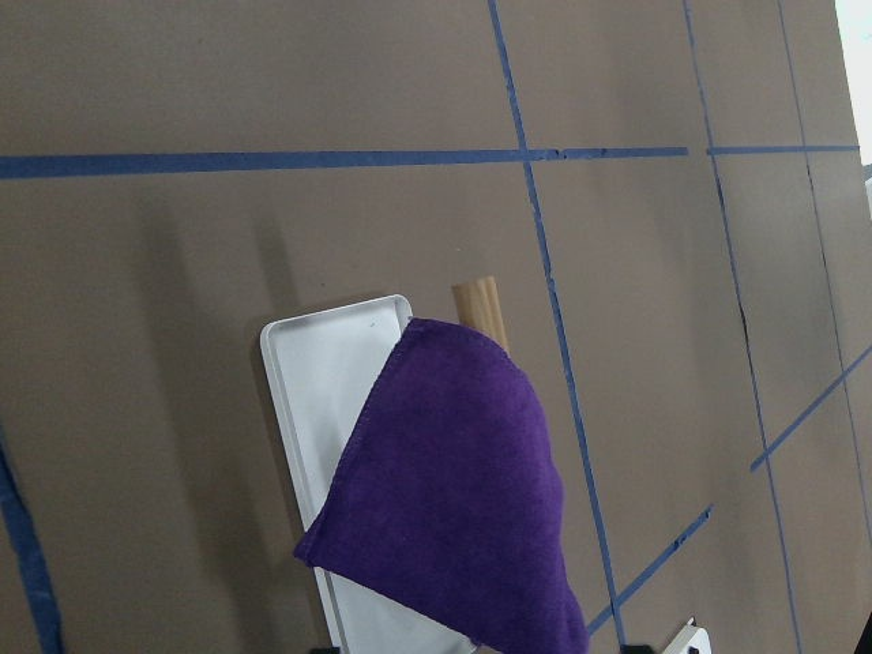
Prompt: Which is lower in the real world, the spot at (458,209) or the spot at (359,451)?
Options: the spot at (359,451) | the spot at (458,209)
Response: the spot at (458,209)

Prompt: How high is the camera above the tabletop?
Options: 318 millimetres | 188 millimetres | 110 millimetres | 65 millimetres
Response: 318 millimetres

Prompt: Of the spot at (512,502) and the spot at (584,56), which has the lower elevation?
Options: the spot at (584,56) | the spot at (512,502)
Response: the spot at (584,56)

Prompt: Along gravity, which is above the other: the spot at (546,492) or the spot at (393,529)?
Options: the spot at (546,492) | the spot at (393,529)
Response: the spot at (546,492)

